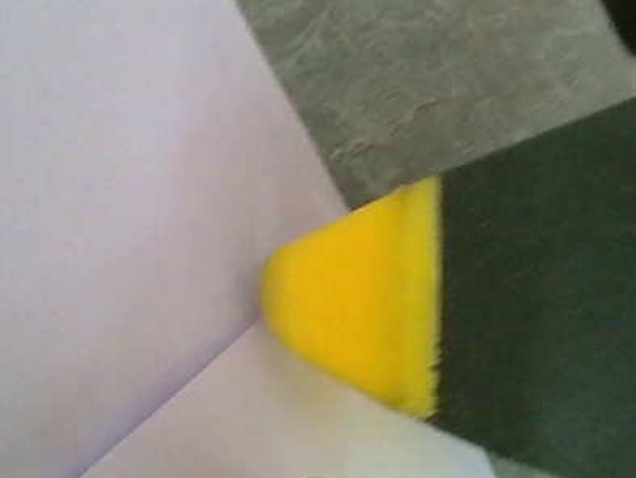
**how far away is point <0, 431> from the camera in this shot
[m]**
0.090

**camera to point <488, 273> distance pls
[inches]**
3.5

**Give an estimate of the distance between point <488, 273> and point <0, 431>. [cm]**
7.4

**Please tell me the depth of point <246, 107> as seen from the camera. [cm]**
13.6

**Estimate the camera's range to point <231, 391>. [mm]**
113

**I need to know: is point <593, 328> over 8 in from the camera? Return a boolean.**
False

